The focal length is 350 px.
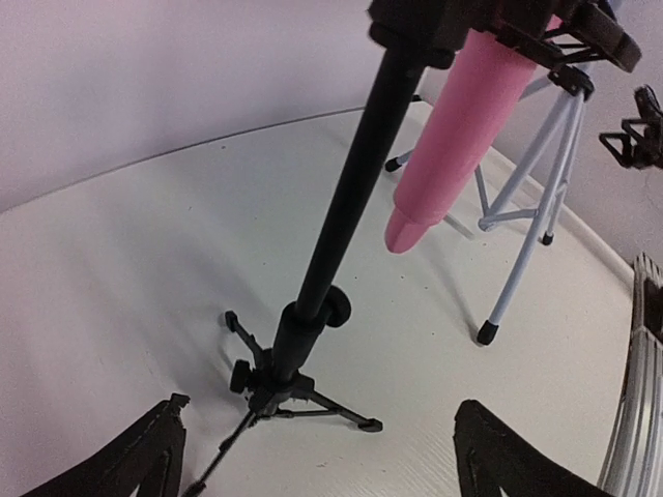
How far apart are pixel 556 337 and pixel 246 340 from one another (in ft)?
1.341

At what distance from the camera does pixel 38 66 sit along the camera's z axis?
267mm

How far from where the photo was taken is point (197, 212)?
1.322ft

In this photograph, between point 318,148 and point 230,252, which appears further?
point 318,148

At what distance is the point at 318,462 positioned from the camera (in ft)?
0.811

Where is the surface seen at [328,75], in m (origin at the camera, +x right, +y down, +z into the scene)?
(0.013, -0.319, 0.622)

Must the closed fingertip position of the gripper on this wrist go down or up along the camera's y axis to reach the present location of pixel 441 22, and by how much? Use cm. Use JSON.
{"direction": "up", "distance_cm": 10.8}

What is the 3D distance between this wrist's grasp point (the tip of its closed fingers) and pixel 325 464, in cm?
19.9

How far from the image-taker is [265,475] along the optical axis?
0.230 meters

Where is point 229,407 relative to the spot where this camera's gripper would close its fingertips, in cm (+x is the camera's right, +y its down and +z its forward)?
(-7.6, 8.2, 16.9)

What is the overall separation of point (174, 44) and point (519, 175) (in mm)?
479

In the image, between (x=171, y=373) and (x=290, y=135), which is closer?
(x=171, y=373)

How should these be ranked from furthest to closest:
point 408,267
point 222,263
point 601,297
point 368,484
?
point 601,297
point 408,267
point 222,263
point 368,484

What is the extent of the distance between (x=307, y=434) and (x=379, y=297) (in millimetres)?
173

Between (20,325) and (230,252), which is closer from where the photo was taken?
(20,325)

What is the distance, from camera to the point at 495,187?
2.117 ft

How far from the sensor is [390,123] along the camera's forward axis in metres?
0.093

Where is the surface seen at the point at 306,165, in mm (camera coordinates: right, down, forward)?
(-24, -117, 525)

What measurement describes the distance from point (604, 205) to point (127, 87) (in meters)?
0.987

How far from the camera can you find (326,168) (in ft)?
1.749

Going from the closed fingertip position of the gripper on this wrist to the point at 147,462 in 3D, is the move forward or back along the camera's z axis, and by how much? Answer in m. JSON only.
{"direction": "back", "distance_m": 0.024}

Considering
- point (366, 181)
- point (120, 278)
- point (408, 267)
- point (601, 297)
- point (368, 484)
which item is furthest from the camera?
point (601, 297)

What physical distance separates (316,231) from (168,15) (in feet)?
1.090

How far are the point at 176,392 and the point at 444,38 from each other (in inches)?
11.50

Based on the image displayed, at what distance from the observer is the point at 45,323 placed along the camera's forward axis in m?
0.257

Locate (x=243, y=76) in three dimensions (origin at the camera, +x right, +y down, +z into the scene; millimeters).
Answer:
(-120, -256, 493)

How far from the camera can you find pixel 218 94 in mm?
485
